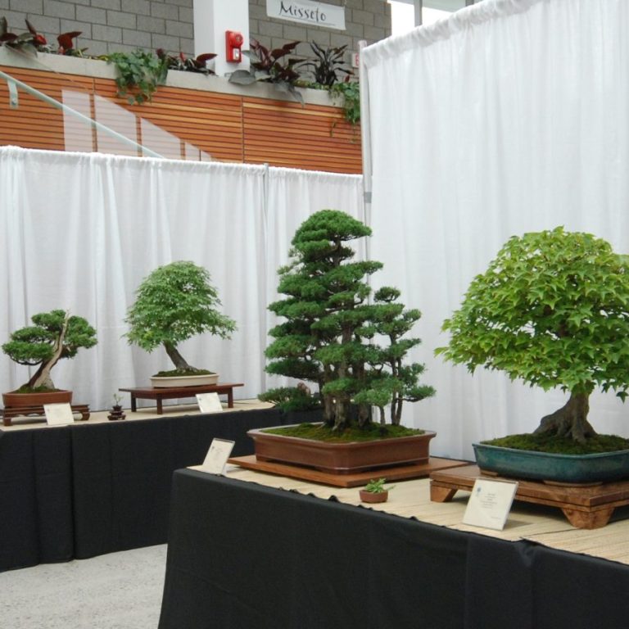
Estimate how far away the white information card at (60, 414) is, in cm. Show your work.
Opposite edges: (44, 414), (73, 415)
Physical size ≈ 11.9 cm
Size in pixels = √((73 - 44)² + (415 - 414)²) = 29 px
Focal length ≈ 850 px
Depth = focal length · physical size / size in pixels = 850 · 11.9 / 29 = 348.8 cm
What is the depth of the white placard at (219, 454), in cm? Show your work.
Opposite edges: (224, 439), (211, 473)
Physical size ≈ 9.6 cm
Size in pixels = √((224 - 211)² + (473 - 439)²) = 36 px
Depth = focal length · physical size / size in pixels = 850 · 9.6 / 36 = 226.7 cm
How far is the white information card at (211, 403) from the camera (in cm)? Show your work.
Opposite edges: (197, 403), (221, 403)
Physical size ≈ 11.0 cm
Size in pixels = 221 - 197 = 24 px
Depth = focal length · physical size / size in pixels = 850 · 11.0 / 24 = 389.6 cm
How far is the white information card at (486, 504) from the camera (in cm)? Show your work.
Opposite edges: (497, 479), (482, 528)
Physical size ≈ 9.2 cm
Size in pixels = √((497 - 482)² + (528 - 479)²) = 51 px
Depth = focal length · physical size / size in pixels = 850 · 9.2 / 51 = 153.3 cm
